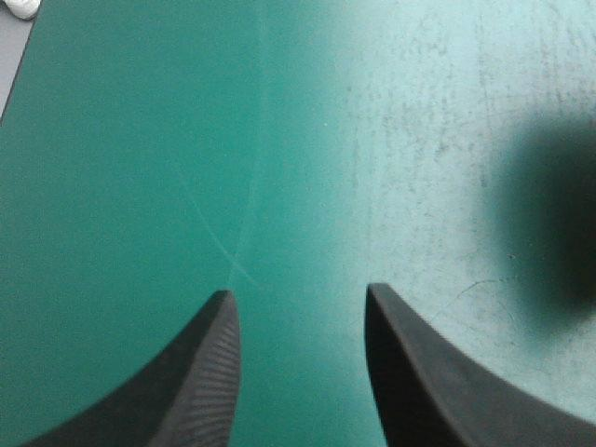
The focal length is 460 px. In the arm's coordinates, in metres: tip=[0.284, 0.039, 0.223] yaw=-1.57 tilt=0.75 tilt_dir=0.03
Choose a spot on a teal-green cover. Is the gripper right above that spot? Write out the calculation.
Teal-green cover: at (141, 139)
Where the gripper would land: (307, 357)
Gap right in the picture ~ -0.115 m
Gap up in the picture ~ 0.155 m
Picture right, in the arm's axes = (cos(yaw), sin(yaw)) = (cos(-1.57), sin(-1.57)) = (0.001, -1.000)
Picture up, in the arm's axes = (-sin(yaw), cos(yaw)) = (1.000, 0.001)
Move = gap right * picture right + gap up * picture up = -0.115 * (0.001, -1.000) + 0.155 * (1.000, 0.001) = (0.155, 0.115) m
Target = tip + move = (0.284, 0.039) + (0.155, 0.115) = (0.439, 0.154) m
Distance to move = sqrt(0.155**2 + 0.115**2) = 0.193 m
Lined up (within 0.02 m)? 0.193 >= 0.02, so no
